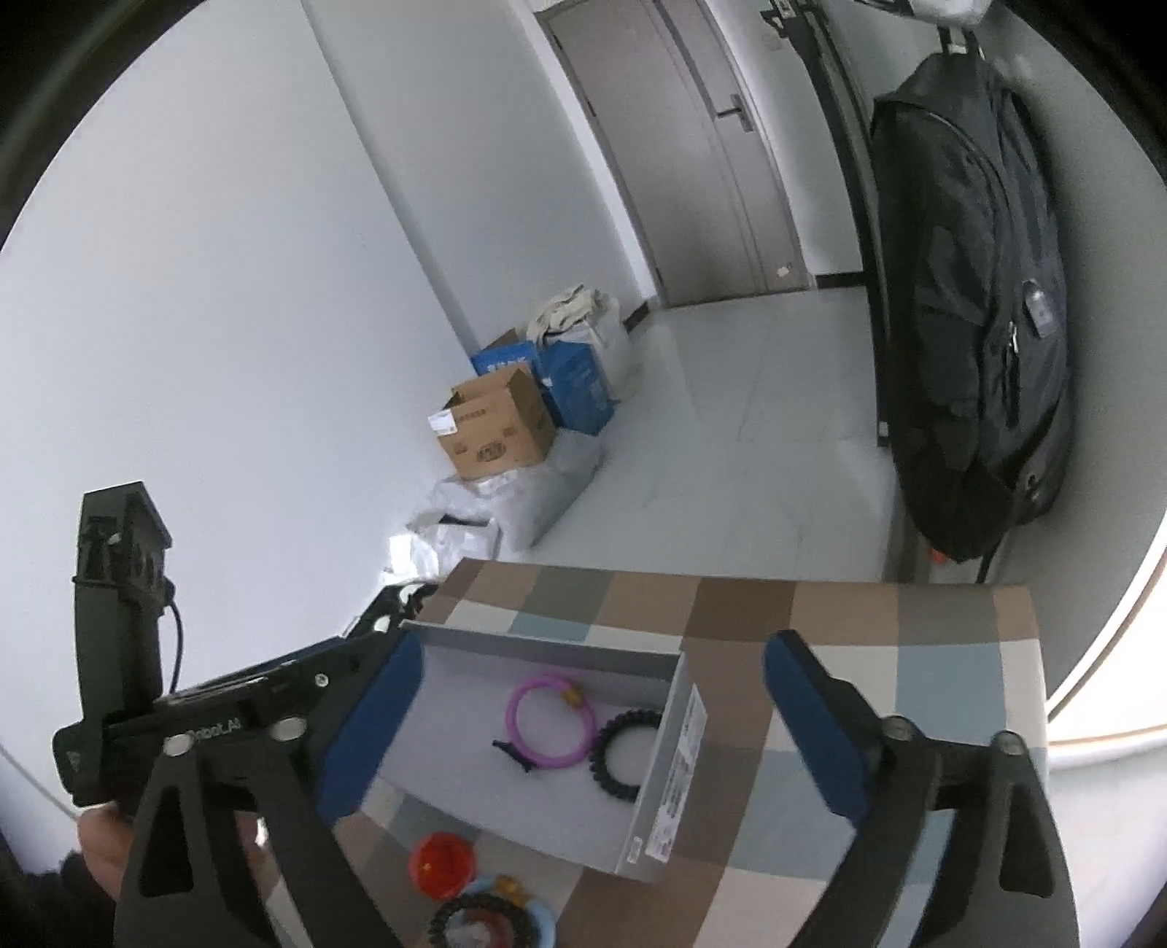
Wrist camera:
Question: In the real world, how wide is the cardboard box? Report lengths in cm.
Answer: Roughly 30 centimeters.

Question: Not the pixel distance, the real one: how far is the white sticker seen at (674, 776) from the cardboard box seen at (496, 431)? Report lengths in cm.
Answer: roughly 102 centimeters

